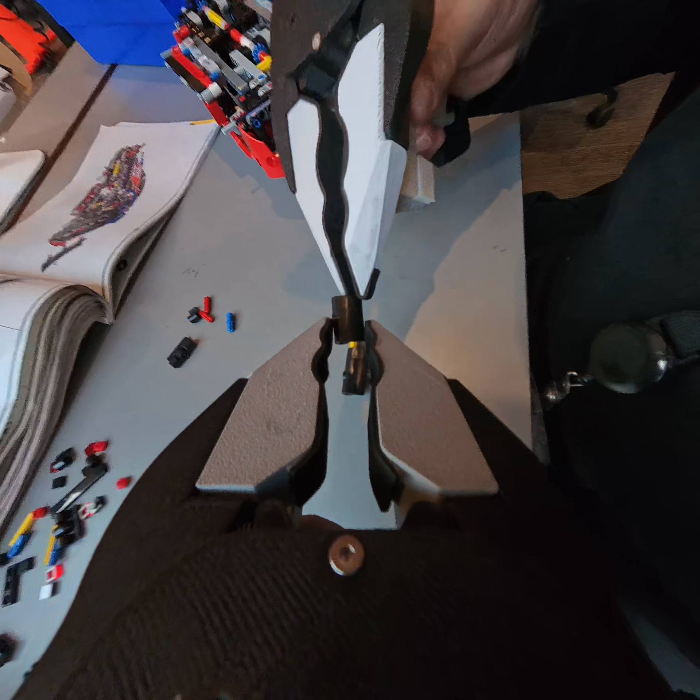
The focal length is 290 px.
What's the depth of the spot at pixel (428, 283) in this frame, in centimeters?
21.3
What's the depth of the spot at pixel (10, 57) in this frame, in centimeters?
37.0
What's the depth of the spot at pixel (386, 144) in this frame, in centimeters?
11.7
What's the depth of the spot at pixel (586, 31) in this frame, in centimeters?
17.1
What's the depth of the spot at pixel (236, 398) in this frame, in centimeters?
8.7
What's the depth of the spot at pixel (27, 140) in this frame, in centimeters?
45.6
